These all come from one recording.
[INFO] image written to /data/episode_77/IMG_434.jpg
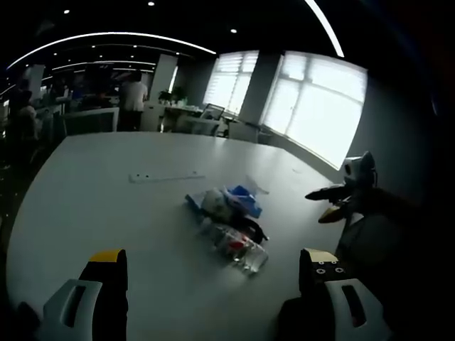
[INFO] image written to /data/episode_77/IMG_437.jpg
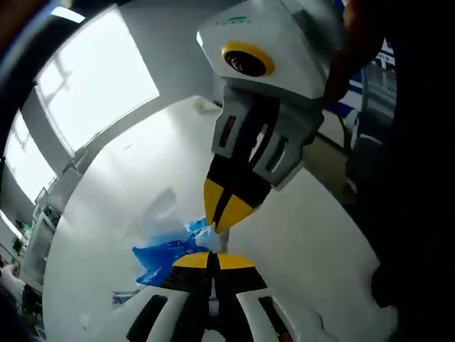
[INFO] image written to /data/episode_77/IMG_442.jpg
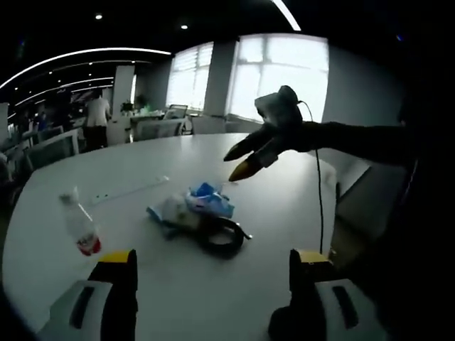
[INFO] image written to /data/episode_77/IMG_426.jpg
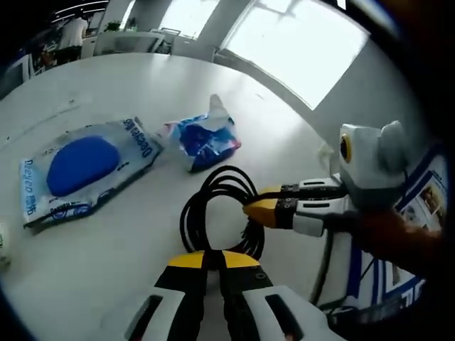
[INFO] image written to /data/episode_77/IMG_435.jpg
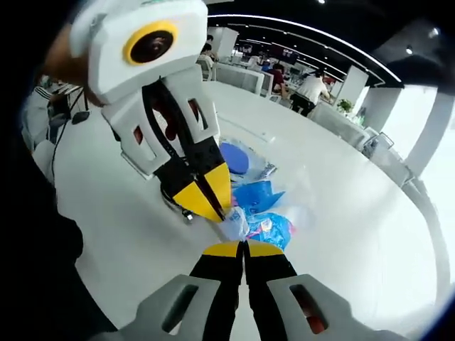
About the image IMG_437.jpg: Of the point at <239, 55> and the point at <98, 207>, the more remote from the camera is the point at <98, 207>.
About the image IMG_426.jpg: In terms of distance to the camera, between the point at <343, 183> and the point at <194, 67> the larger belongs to the point at <194, 67>.
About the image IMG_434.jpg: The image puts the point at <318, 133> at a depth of 189.8 cm.
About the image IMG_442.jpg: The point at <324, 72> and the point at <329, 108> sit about 56.0 cm from each other.
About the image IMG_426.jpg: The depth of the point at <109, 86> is 24.2 cm.
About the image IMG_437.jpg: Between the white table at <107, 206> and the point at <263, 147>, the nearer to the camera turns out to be the point at <263, 147>.
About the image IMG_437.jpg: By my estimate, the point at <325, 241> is 16.7 cm from the camera.
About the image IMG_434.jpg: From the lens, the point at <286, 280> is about 27.3 cm away.
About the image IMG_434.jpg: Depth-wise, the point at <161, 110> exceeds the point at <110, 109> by 196.0 cm.
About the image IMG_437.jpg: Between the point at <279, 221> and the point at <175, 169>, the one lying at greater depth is the point at <175, 169>.
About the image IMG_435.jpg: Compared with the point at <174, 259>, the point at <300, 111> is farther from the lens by 218.5 cm.
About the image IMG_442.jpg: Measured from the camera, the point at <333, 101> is 133.9 cm away.
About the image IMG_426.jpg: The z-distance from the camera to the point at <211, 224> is 17.5 cm.
